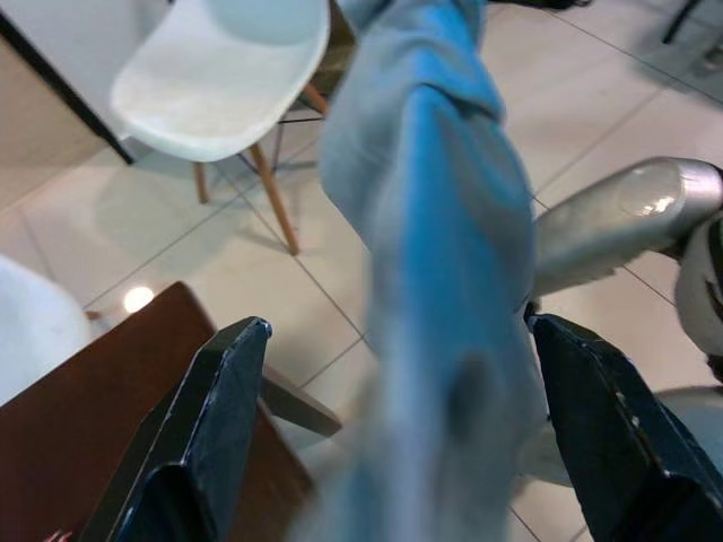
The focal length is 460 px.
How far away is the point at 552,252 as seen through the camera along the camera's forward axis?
39.9cm

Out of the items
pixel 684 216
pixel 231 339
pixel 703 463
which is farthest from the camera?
pixel 684 216

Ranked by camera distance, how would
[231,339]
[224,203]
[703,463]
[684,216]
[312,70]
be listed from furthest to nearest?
[224,203] > [312,70] > [684,216] > [231,339] > [703,463]

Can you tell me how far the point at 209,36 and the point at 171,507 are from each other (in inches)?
41.38

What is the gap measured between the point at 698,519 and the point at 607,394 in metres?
0.020

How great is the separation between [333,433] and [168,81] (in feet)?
2.497

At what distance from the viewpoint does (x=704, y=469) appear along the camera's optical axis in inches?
2.57

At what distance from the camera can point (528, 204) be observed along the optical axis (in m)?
0.162

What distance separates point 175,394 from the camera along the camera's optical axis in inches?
3.11

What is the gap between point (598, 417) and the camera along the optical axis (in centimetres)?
8.0

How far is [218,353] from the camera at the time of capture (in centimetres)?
8.7

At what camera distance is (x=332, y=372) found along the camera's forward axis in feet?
3.138

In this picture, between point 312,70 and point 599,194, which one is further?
point 312,70

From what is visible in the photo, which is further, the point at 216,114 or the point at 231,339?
the point at 216,114

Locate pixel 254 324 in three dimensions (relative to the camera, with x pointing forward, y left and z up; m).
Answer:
(0.103, 0.025, -0.012)

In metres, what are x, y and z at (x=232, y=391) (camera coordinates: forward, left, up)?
(0.085, 0.025, -0.022)

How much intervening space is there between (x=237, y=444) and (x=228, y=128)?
0.816 metres

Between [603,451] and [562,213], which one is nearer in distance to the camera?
[603,451]

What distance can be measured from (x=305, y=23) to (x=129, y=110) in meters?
0.368

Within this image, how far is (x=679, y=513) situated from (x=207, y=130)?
870mm

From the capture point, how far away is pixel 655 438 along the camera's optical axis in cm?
6.9

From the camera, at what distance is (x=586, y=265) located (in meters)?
0.387

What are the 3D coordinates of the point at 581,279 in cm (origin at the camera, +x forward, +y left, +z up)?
(40.8, -19.4, -0.7)
